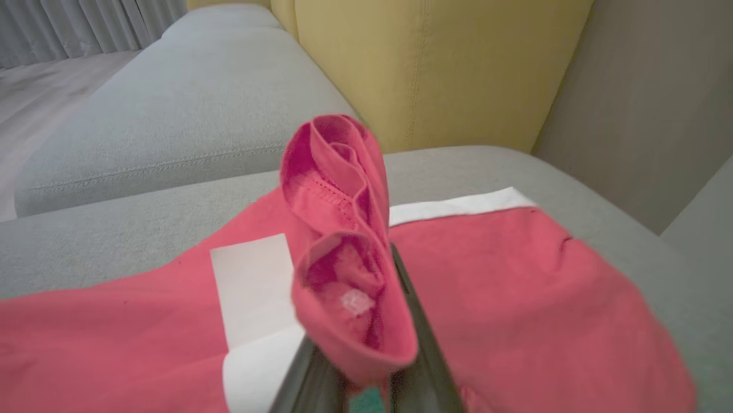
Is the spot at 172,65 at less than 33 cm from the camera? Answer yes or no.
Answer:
No.
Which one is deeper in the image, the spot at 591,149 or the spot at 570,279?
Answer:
The spot at 591,149.
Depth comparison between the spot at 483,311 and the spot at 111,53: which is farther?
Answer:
The spot at 111,53.
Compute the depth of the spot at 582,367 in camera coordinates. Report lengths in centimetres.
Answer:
12.2 cm.
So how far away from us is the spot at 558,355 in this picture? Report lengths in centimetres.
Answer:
12.5 cm.
